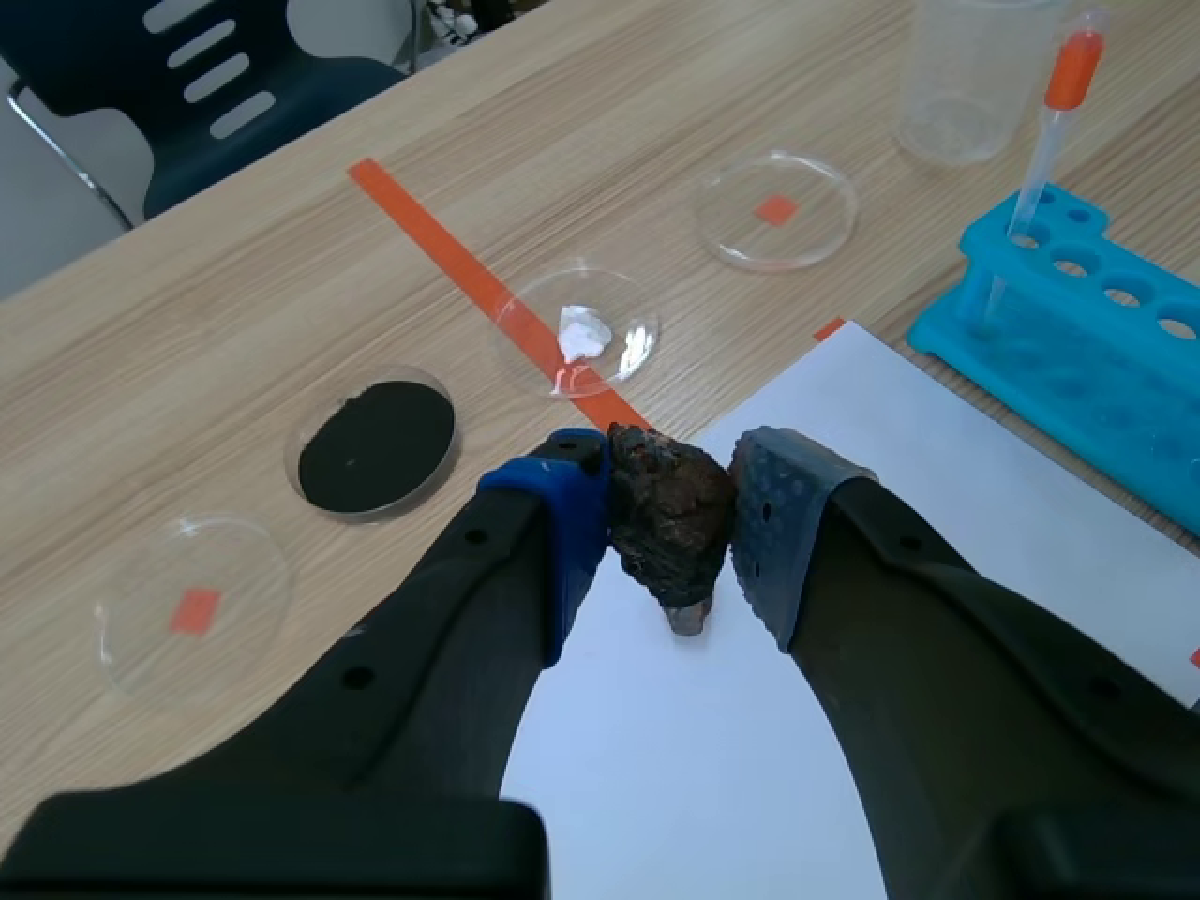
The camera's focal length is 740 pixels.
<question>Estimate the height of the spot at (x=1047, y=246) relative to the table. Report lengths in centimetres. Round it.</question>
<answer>~7 cm.</answer>
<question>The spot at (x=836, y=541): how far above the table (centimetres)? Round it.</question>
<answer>~20 cm.</answer>
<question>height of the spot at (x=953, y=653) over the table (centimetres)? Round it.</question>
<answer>~21 cm.</answer>
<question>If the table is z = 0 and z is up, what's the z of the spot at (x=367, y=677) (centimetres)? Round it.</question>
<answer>~22 cm.</answer>
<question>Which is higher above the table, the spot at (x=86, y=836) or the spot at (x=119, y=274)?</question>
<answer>The spot at (x=86, y=836).</answer>
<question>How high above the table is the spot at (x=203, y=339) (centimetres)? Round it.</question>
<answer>~0 cm.</answer>
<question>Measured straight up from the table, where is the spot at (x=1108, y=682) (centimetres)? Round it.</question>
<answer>~22 cm.</answer>
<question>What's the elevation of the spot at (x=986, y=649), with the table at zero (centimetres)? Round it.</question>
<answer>~21 cm.</answer>
